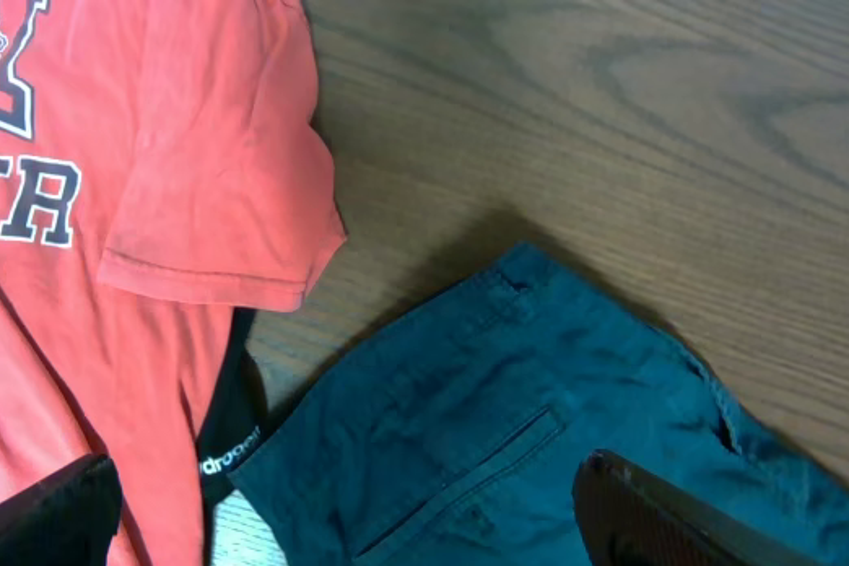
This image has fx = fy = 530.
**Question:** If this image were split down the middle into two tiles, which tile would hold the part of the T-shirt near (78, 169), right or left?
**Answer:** left

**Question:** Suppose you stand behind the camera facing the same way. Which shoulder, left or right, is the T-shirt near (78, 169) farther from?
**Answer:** right

